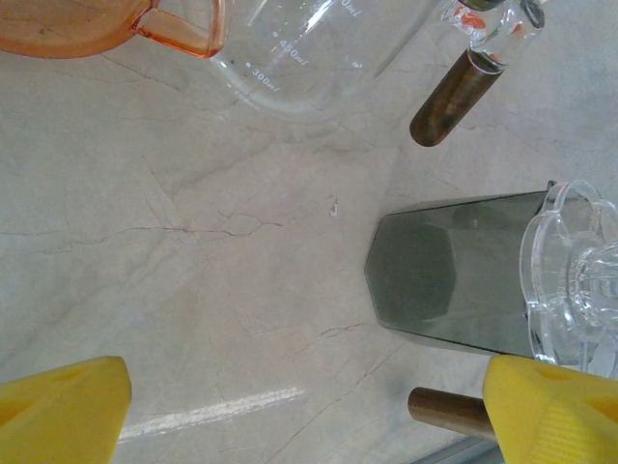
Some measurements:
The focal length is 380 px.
Which way in the image should the gripper move, vertically, to back off from the orange cup at <106, 25>? Reply with up or down.
Down
Judging by the photo, is the orange cup at <106, 25> more to the left or more to the right than the measuring carafe at <309, 58>?
Left
